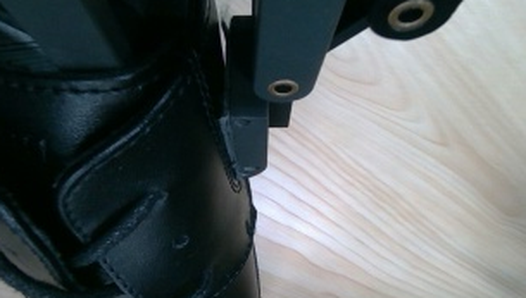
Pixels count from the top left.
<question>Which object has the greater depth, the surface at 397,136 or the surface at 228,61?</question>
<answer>the surface at 397,136</answer>
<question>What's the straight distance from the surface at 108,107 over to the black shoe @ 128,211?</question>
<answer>2.1 centimetres</answer>
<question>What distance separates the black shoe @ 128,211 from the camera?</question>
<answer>7.4 centimetres</answer>
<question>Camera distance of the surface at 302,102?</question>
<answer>20.4 centimetres</answer>
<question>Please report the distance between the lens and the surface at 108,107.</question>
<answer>6.6 centimetres</answer>
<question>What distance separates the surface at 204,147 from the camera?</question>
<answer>8.0 centimetres</answer>
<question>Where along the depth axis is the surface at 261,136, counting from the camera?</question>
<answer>8.5 centimetres</answer>
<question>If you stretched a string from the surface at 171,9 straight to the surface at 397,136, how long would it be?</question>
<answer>19.5 centimetres</answer>
